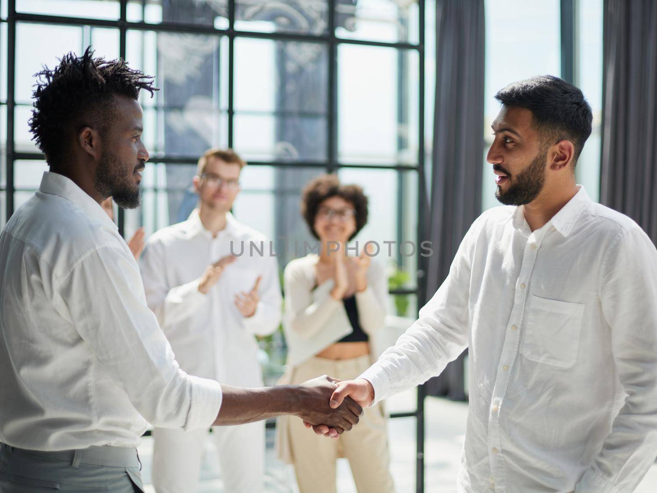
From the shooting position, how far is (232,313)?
290cm

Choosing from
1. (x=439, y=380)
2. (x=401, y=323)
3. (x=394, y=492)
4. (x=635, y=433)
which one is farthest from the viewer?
(x=439, y=380)

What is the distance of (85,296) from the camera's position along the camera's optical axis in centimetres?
136

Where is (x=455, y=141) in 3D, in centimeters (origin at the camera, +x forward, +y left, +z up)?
(586, -111, 92)

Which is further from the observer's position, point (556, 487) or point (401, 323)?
point (401, 323)

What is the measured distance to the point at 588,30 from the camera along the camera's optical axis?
544 cm

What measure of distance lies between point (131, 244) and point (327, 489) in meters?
1.33

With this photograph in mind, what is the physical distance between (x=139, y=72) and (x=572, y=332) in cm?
120

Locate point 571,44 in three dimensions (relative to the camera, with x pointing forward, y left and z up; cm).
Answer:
(556, -202, 168)

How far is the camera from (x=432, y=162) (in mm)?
5920

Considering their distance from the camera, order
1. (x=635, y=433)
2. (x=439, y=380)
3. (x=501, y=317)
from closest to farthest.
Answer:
(x=635, y=433) < (x=501, y=317) < (x=439, y=380)

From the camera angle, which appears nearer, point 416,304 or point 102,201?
point 102,201

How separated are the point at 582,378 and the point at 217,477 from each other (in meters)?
2.65

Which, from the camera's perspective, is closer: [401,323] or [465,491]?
[465,491]

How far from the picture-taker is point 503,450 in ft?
5.19

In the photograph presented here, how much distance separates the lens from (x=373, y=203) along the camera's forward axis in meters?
3.27

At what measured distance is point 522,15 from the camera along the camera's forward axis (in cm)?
582

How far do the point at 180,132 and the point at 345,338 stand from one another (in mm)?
1197

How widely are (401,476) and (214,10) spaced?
2692mm

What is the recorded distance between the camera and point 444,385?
6.13 meters

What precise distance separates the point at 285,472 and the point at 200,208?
1.61m

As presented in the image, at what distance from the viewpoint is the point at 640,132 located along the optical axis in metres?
4.84

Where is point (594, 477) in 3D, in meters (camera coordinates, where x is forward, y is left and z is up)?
(1.44, -0.57, -0.50)
